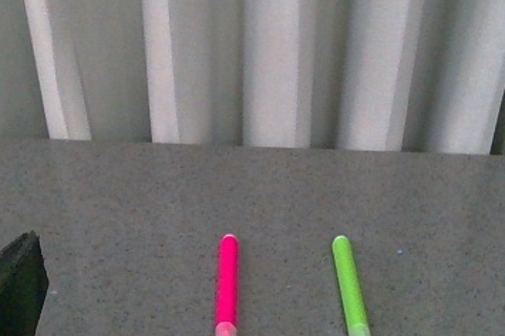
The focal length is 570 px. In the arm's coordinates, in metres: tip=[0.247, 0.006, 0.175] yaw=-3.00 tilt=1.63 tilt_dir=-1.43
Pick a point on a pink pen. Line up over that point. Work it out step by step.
Pink pen: pixel (228, 254)
Where the gripper would land: below the image
Error right in the image ≈ -0.010 m
Error up in the image ≈ 0.293 m
Image right, in the arm's axes = (cos(yaw), sin(yaw)) = (cos(-3.00), sin(-3.00)) = (-0.990, -0.141)
Image up, in the arm's axes = (-sin(yaw), cos(yaw)) = (0.141, -0.990)
Move = error right · image right + error up · image up = -0.010 · (-0.990, -0.141) + 0.293 · (0.141, -0.990) = (0.051, -0.289) m
New position = tip + move = (0.247, 0.006) + (0.051, -0.289) = (0.298, -0.283) m
Distance to move = √(0.051² + (-0.289)²) = 0.293 m
Lined up already (within 0.02 m)? 0.293 ≥ 0.02, so no
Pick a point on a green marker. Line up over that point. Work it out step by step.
Green marker: pixel (352, 296)
Where the gripper would land: below the image
Error right in the image ≈ 0.085 m
Error up in the image ≈ 0.247 m
Image right, in the arm's axes = (cos(yaw), sin(yaw)) = (cos(-3.00), sin(-3.00)) = (-0.990, -0.141)
Image up, in the arm's axes = (-sin(yaw), cos(yaw)) = (0.141, -0.990)
Move = error right · image right + error up · image up = 0.085 · (-0.990, -0.141) + 0.247 · (0.141, -0.990) = (-0.049, -0.257) m
New position = tip + move = (0.247, 0.006) + (-0.049, -0.257) = (0.198, -0.251) m
Distance to move = √((-0.049)² + (-0.257)²) = 0.262 m
Lined up already (within 0.02 m)? 0.262 ≥ 0.02, so no
